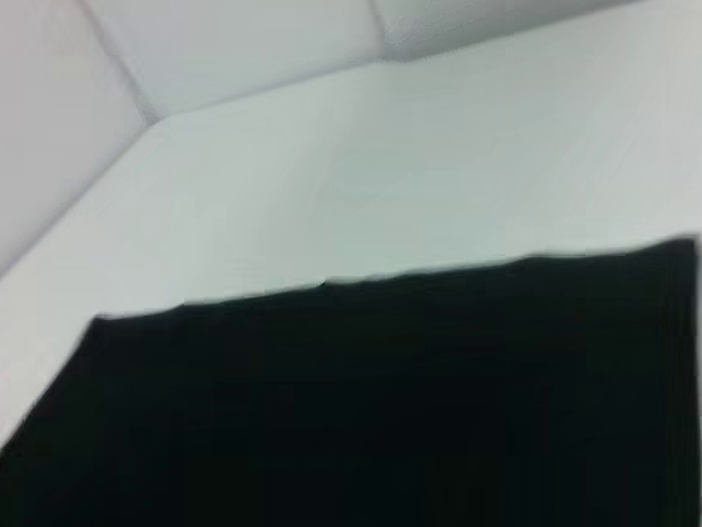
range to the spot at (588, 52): 29.7 in.
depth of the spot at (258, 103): 40.6 in.
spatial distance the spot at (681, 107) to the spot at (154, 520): 19.7 in.
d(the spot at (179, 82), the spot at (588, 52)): 23.0 in.
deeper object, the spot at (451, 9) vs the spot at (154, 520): The spot at (451, 9).
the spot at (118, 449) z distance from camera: 22.0 in.
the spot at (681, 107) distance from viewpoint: 24.1 in.
